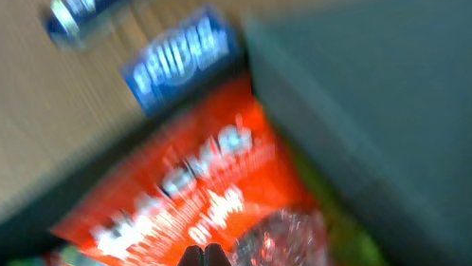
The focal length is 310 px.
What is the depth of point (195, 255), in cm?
8.7
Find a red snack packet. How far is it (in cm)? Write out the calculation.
Position in the image: (207, 178)
Endpoints: (83, 251), (278, 141)
Size in the image = √((278 - 83)² + (251 - 141)²) = 224 px
Physical size ≈ 10.1 cm
Distance = focal length × physical size / size in the image = 310 × 10.1 / 224 = 14.0 cm
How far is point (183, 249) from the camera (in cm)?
12.7
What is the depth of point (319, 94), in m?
0.115
